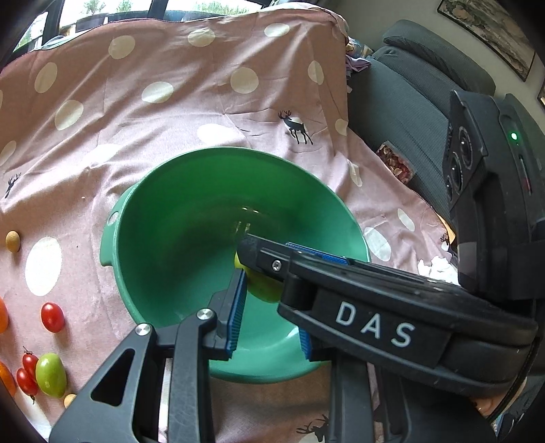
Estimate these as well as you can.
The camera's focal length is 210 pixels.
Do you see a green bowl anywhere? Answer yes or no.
yes

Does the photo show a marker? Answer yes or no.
no

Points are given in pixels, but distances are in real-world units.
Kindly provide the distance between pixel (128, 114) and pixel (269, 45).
36.5 cm

